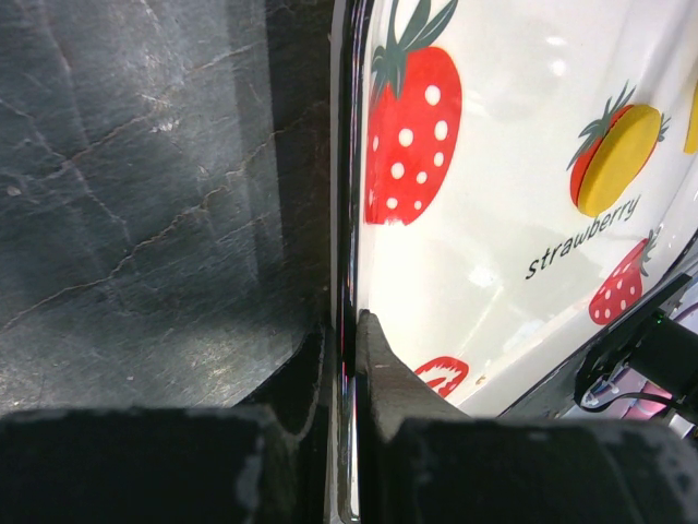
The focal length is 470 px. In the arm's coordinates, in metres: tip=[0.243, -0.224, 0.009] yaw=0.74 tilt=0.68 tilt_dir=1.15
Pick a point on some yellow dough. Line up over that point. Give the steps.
Yellow dough: at (628, 142)
Where the gripper would land: (337, 314)
Gap right in the picture ≈ 0.159 m
Gap up in the picture ≈ 0.023 m
Picture right, in the arm's axes = (cos(yaw), sin(yaw)) = (cos(0.74), sin(0.74)) = (0.738, 0.674)
Picture up, in the arm's axes = (-sin(yaw), cos(yaw)) = (-0.674, 0.738)
Move = gap right × picture right + gap up × picture up = 0.159 × (0.738, 0.674) + 0.023 × (-0.674, 0.738) = (0.102, 0.124) m
Goal = tip + move = (0.243, -0.224) + (0.102, 0.124) = (0.345, -0.100) m
Length of the move = √(0.102² + 0.124²) = 0.161 m
Lined up before the move (within 0.02 m)? 0.161 ≥ 0.02, so no
